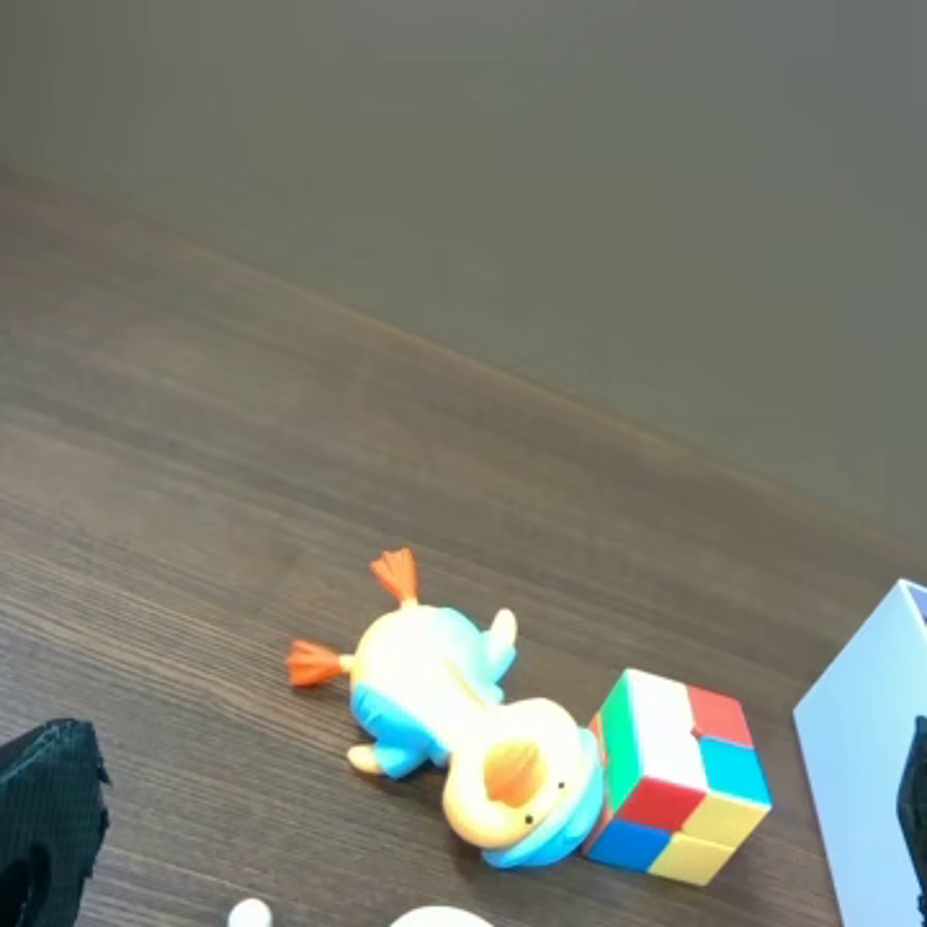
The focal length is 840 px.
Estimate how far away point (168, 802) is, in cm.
26.0
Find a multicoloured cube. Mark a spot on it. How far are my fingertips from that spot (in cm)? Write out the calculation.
Where the fingertips would meet: at (497, 760), depth ≈ 9.5 cm
Multicoloured cube: at (691, 802), depth ≈ 28.2 cm
Forward = object depth − fingertip depth = 28.2 − 9.5 = 18.7 cm
Right of the fingertips ≈ 6.4 cm
Down from the fingertips ≈ 8.0 cm
Total distance = √(forward² + right² + down²) = √(18.7² + 6.4² + 8.0²) = 21.3 cm
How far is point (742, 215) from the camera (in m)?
0.566
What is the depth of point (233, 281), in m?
0.583
